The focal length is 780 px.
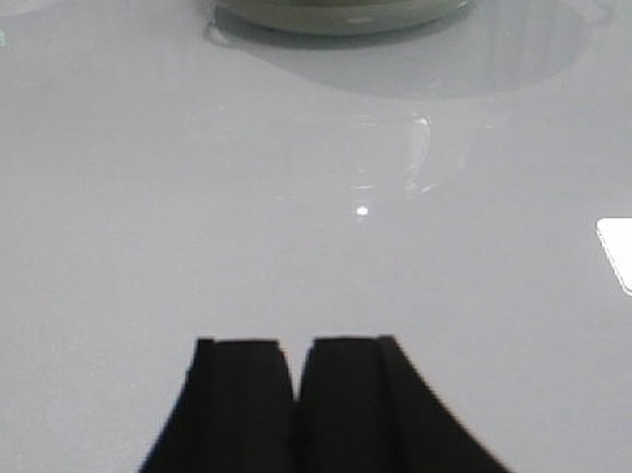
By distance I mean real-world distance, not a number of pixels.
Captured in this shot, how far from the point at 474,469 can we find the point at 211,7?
0.640 m

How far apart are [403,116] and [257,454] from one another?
430 mm

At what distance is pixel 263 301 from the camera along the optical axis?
14.17 inches

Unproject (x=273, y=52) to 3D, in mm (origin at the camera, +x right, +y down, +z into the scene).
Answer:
(-33, -141, 590)

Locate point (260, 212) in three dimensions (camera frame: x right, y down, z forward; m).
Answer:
(-0.030, -0.013, 0.418)

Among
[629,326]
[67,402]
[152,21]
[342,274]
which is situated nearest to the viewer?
[67,402]

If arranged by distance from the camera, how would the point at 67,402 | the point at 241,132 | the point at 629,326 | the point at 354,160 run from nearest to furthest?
the point at 67,402
the point at 629,326
the point at 354,160
the point at 241,132

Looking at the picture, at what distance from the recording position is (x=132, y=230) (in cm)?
41.1

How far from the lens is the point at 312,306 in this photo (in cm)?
35.6

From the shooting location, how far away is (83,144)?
0.485 m

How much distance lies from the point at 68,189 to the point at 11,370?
0.141 m

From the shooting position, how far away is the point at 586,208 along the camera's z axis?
0.414 meters

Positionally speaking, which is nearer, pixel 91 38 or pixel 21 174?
pixel 21 174

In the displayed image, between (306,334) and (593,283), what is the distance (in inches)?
5.32

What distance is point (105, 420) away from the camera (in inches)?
12.24

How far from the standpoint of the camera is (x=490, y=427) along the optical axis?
11.96 inches

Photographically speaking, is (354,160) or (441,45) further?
(441,45)

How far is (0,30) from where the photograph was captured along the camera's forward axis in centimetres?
64.4

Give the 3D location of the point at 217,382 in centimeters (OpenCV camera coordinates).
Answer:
(-1.3, 1.9, 10.2)

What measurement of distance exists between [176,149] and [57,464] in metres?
0.229

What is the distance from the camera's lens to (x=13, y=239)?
408 millimetres

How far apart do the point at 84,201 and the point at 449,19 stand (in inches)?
13.67
